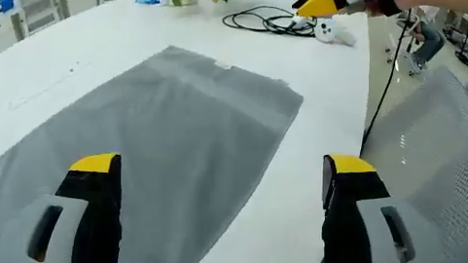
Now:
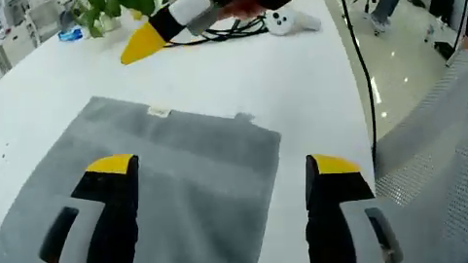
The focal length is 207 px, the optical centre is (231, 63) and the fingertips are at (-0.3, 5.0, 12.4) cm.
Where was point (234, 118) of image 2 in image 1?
[275, 80]
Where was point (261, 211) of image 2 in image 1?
[279, 136]
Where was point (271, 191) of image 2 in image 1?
[289, 125]
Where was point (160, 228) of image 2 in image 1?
[205, 132]
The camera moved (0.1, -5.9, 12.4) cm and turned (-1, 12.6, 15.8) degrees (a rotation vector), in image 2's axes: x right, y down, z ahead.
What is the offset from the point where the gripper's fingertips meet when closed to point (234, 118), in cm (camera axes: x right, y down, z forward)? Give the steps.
Same point in image 1: (275, 80)
Lens distortion: small
With the camera's turn undone = (275, 80) rotated by (1, -12.6, -15.8) degrees = (232, 70)
Parallax in y = 70 − 118 = -48 px
Pixels from centre = 70 − 63 = 7 px
Depth = (focal length × move down − pixels from centre × move ahead) / parallax = (207 × (-5.9) − 7 × 12.4) / (-48) = (-1221.3 − 86.8) / (-48) = -1308.1 / (-48) = 27.3 cm
Right of the camera ≈ 0.3 cm
Down from the camera ≈ 7.4 cm
From the fingertips = (right, down, depth) − fingertips = (0.3, 7.4, 27.3) − (-0.3, 5.0, 12.4) = (0.6, 2.4, 14.9) cm
Between the fingers? no
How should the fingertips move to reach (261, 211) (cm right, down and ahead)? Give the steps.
Same point in image 1: (279, 136)
Lens distortion: too large to triangulate
Depth ≈ 16.4 cm
Right of the camera ≈ 3.0 cm
Down from the camera ≈ 14.6 cm
From the fingertips = (right, down, depth) − fingertips = (3.0, 14.6, 16.4) − (-0.3, 5.0, 12.4) = (3.3, 9.6, 4.0) cm
Between the fingers? no
